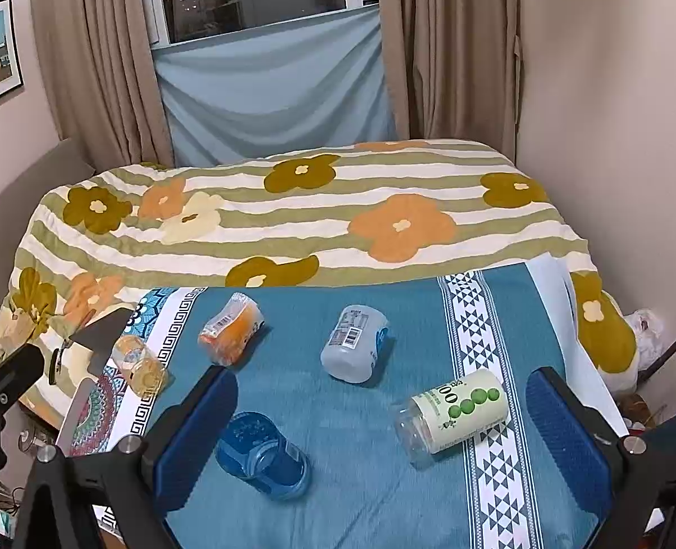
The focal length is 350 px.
Give an estimate of the distance between the green-dot cup @ column 453, row 413 and the surface at column 422, row 420.

1.2 inches

If I drew a straight line from the surface at column 602, row 385 to the surface at column 488, row 17, how long would it be?

56.3 inches

Would the green-dot cup @ column 453, row 413 be more than 25 inches from the camera in this shot?

no

whats closer to the camera the surface at column 602, row 385 or the surface at column 204, row 177

the surface at column 602, row 385

Camera distance of the surface at column 523, row 545?

8.4 inches

